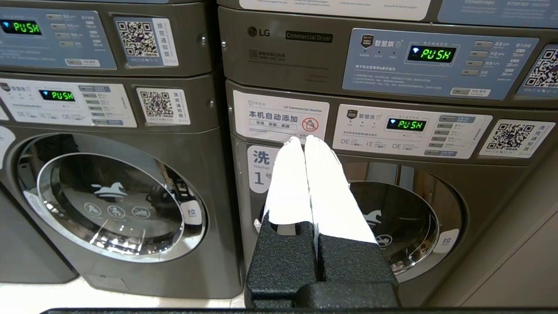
Please compute the straight-line distance between pixel (x=430, y=128) and pixel (x=409, y=189). Report lengths in mm.
About 186 mm

What is the distance between the camera and pixel (x=274, y=76) in mm?
About 529 mm

What's the depth of pixel (x=172, y=121) in this frame in mm?
About 647 mm

What's the depth to pixel (x=409, y=189) in mm?
About 680 mm

Looking at this photo, is pixel (x=124, y=135) farther from the camera than pixel (x=164, y=263)?
No

